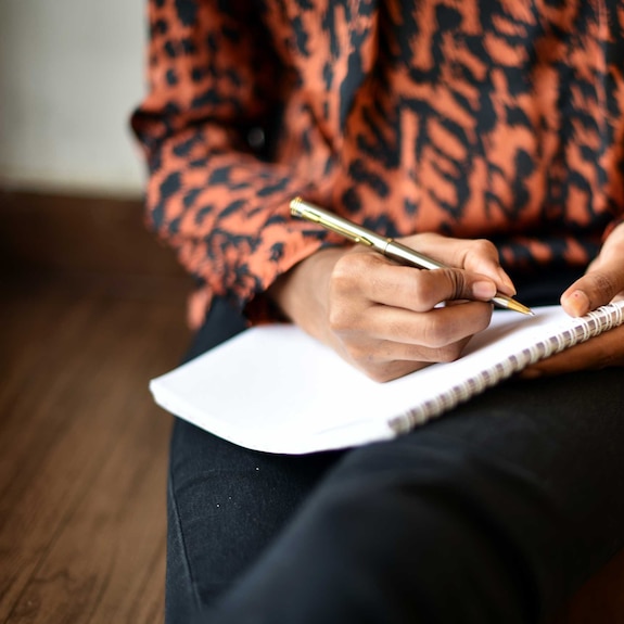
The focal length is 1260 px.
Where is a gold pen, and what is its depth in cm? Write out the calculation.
Pixel: (384, 245)
Edges: (291, 202), (532, 313)
Apparent size = √((532 − 291)² + (313 − 202)²) = 265 px
True size ≈ 12.8 cm
Distance from the camera = focal length × true size / apparent size = 1260 × 12.8 / 265 = 60.9 cm
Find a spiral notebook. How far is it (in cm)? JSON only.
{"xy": [342, 396], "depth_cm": 60.1}
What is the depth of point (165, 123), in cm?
73.0
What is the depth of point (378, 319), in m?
0.583
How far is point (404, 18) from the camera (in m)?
0.665
